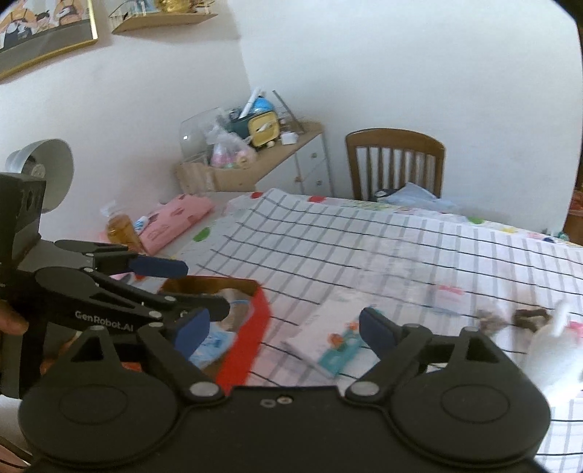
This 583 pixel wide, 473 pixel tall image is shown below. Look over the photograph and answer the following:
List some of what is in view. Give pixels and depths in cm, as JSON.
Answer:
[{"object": "red-rimmed box", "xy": [248, 346], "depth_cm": 33.3}, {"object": "amber bottle", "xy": [122, 227], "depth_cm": 50.3}]

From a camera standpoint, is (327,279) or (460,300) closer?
(460,300)

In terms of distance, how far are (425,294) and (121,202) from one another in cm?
89.7

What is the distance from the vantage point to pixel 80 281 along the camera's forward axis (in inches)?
4.89

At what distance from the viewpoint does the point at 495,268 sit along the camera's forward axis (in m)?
0.367

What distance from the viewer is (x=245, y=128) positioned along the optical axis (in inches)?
39.46

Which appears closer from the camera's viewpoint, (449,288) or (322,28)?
(449,288)

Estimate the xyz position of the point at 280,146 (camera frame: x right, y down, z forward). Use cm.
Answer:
(-2.4, -41.5, 105.8)

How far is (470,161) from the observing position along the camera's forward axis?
0.940 metres

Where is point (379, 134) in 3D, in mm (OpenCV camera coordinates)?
(392, -477, 1015)

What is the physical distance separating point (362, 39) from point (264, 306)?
1112 millimetres

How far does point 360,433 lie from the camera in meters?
0.043

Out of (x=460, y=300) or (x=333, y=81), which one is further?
(x=333, y=81)

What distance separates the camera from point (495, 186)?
931 millimetres

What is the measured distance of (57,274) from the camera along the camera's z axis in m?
0.118

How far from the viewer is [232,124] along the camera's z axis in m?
1.002

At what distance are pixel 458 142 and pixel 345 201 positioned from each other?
739 mm

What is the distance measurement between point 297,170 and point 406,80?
24.19 inches
